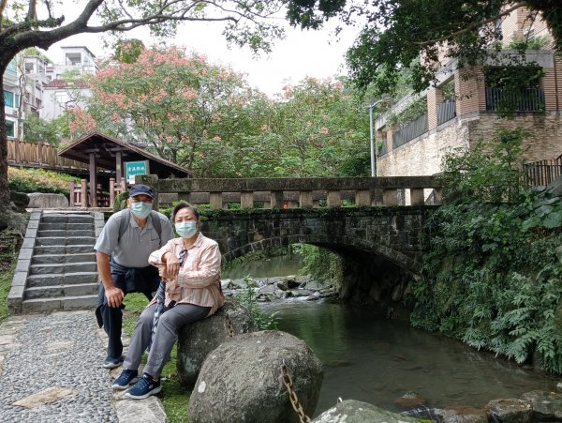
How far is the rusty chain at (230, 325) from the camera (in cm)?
409.8
